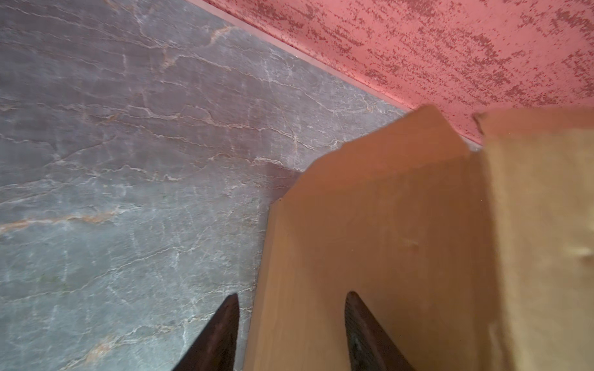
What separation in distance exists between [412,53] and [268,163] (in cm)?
27.5

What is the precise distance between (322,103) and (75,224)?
1.011 feet

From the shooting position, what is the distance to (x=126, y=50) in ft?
0.72

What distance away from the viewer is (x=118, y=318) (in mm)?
183

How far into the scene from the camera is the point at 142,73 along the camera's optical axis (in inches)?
8.79

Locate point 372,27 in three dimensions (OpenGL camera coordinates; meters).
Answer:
(0.105, 0.206, -0.301)

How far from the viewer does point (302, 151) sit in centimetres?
29.8

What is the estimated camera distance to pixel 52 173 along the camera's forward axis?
17.8 cm

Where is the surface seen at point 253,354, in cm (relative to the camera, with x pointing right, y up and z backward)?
(-4.2, -15.0, -21.0)

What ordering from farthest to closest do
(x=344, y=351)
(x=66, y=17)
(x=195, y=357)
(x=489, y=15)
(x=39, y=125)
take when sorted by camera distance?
(x=489, y=15) → (x=66, y=17) → (x=39, y=125) → (x=344, y=351) → (x=195, y=357)

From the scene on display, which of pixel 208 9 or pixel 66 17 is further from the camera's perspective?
pixel 208 9

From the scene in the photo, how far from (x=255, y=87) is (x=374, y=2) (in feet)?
0.59

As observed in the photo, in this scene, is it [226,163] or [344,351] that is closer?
[344,351]

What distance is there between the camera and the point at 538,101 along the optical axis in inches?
16.03

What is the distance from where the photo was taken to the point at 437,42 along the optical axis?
31.3 centimetres

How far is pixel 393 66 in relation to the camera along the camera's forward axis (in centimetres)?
36.1

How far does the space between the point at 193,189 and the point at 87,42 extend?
6.57 inches

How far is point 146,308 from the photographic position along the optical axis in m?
0.19

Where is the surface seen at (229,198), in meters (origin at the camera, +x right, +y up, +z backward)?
(-0.075, -0.014, -0.242)

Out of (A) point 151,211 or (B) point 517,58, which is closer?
(A) point 151,211

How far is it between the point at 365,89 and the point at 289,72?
0.484 feet

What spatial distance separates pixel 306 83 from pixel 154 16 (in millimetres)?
198

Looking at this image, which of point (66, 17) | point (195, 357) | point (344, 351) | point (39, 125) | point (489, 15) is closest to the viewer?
point (195, 357)
